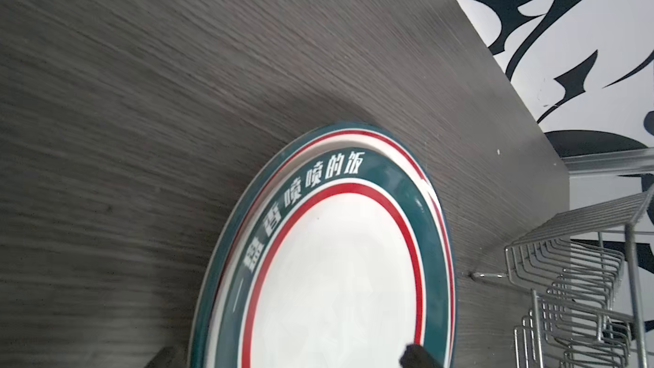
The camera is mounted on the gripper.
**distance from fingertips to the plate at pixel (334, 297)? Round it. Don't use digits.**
Three inches.

